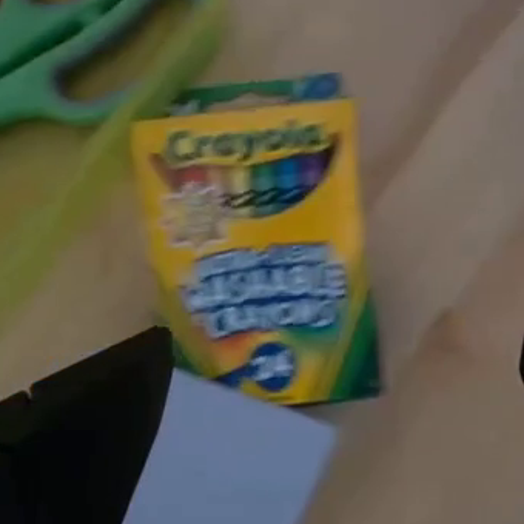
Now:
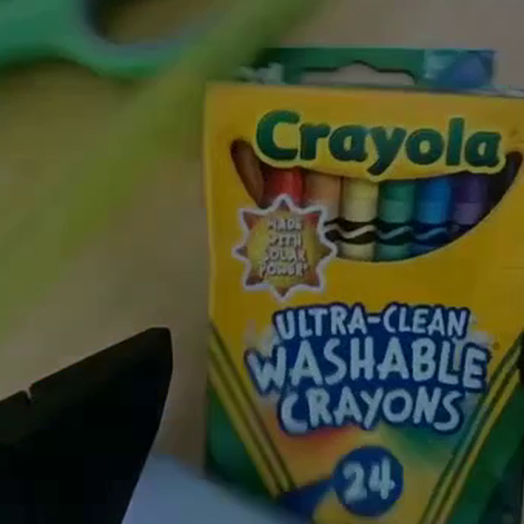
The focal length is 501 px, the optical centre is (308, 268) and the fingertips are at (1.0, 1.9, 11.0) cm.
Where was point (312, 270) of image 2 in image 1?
[215, 228]
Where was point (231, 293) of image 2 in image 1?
[164, 250]
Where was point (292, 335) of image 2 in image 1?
[208, 273]
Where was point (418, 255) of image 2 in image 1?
[283, 209]
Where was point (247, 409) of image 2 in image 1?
[184, 325]
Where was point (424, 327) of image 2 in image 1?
[297, 258]
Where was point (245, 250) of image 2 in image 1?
[169, 221]
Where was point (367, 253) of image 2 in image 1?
[249, 213]
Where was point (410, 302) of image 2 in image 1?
[284, 242]
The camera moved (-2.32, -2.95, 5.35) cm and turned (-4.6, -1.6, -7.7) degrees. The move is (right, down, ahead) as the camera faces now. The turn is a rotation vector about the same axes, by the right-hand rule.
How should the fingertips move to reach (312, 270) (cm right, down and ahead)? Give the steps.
Match in image 1: (215, 228)
Lens distortion: small
With the camera's turn undone = (215, 228) rotated by (4.6, 1.6, 7.7) degrees = (237, 176)
Shift in y = 176 − 270 = -94 px
Pixels from centre = 176 − 268 = -92 px
Depth = (focal length × move down − pixels from centre × move ahead) / shift = (501 × (-2.95) − (-92) × 5.35) / (-94) = (-1477.95 − (-492.2)) / (-94) = -985.75 / (-94) = 10.5 cm
Right of the camera = (x − centre x) × depth / focal length = (312 − 308) × 10.5 / 501 = 0.1 cm
Down from the camera = (y − centre y) × depth / focal length = (270 − 268) × 10.5 / 501 = 0.0 cm
From the fingertips = (right, down, depth) − fingertips = (0.1, 0.0, 10.5) − (1.0, 1.9, 11.0) = (-0.9, -1.9, -0.5) cm
Would closing now pinch that exact spot? no
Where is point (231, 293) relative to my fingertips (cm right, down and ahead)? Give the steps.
Match in image 1: (164, 250)
Lens distortion: small
With the camera's turn undone = (164, 250) rotated by (4.6, 1.6, 7.7) degrees = (184, 192)
Shift in y = 192 − 293 = -101 px
Pixels from centre = 192 − 268 = -76 px
Depth = (focal length × move down − pixels from centre × move ahead) / shift = (501 × (-2.95) − (-76) × 5.35) / (-101) = (-1477.95 − (-406.6)) / (-101) = -1071.35 / (-101) = 10.6 cm
Right of the camera = (x − centre x) × depth / focal length = (231 − 308) × 10.6 / 501 = -1.6 cm
Down from the camera = (y − centre y) × depth / focal length = (293 − 268) × 10.6 / 501 = 0.5 cm
From the fingertips = (right, down, depth) − fingertips = (-1.6, 0.5, 10.6) − (1.0, 1.9, 11.0) = (-2.6, -1.4, -0.4) cm
Would closing now pinch that exact spot? maybe
